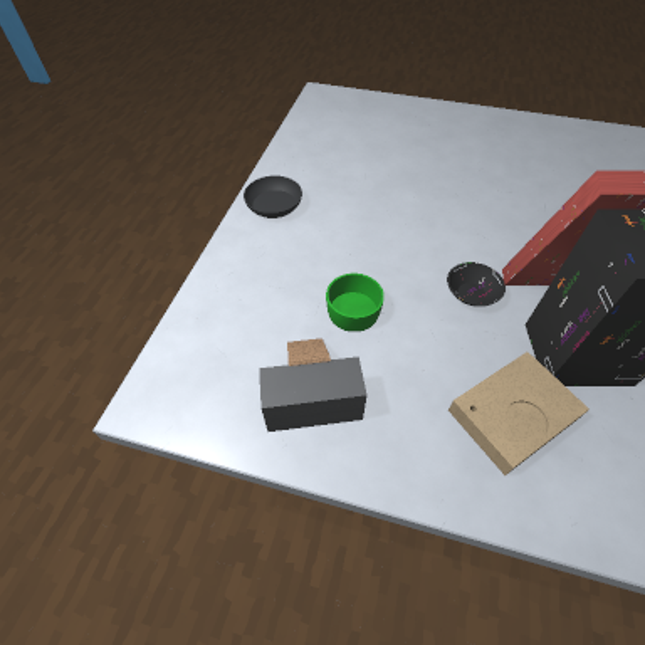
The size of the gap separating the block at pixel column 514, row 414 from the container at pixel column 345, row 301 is 15 centimeters.
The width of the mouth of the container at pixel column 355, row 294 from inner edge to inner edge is 7 centimeters.
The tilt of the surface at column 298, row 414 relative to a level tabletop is 90 degrees.
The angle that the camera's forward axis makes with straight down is 36 degrees.
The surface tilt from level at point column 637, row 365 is 90 degrees.
